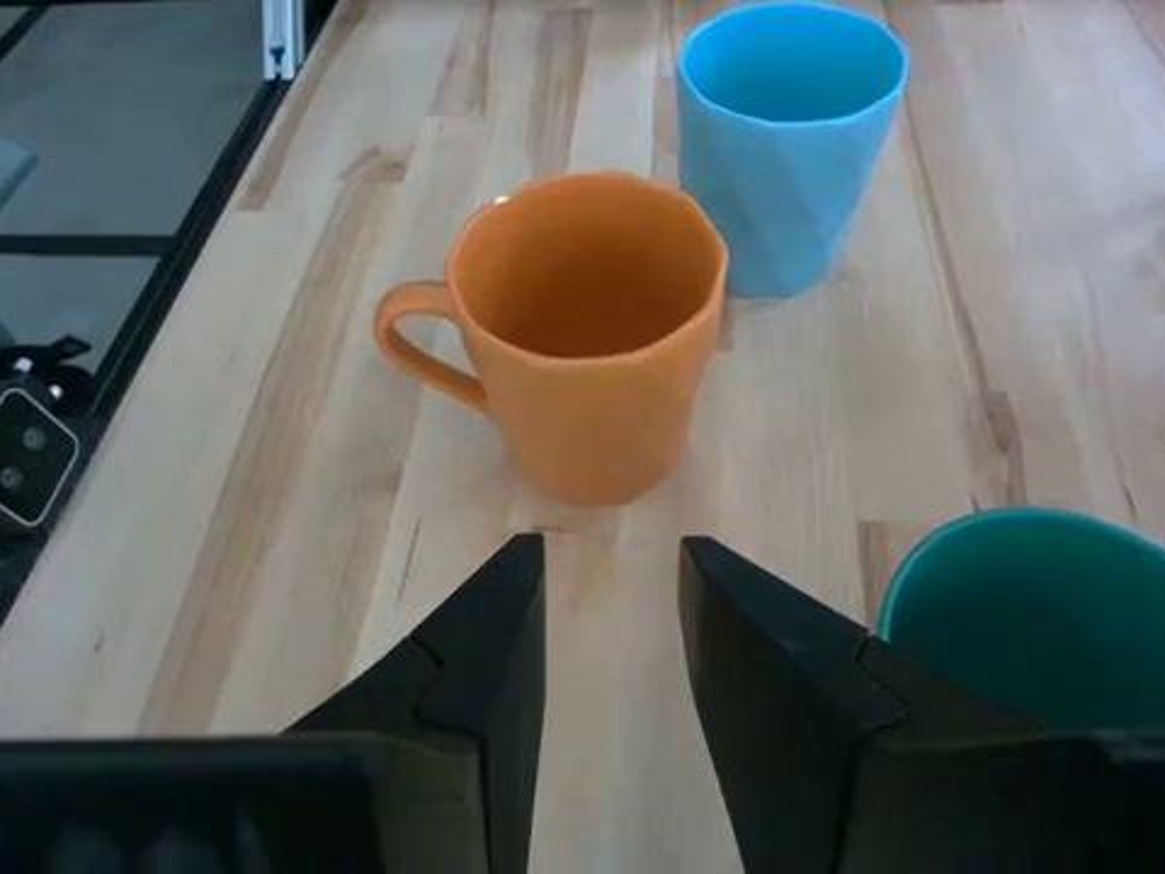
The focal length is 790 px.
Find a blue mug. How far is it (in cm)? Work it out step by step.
Position in the image: (790, 64)
Opposite edges: (680, 149), (879, 149)
Size in pixels = 879 - 680 = 199 px
True size ~ 7.6 cm
Distance from the camera = focal length * true size / size in pixels = 790 * 7.6 / 199 = 30.2 cm
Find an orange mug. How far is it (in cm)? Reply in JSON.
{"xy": [578, 294], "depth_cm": 29.4}
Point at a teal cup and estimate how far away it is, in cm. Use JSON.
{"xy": [1042, 605], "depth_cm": 19.4}
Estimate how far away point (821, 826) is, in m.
0.067
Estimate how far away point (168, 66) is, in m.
2.043
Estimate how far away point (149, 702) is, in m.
0.274
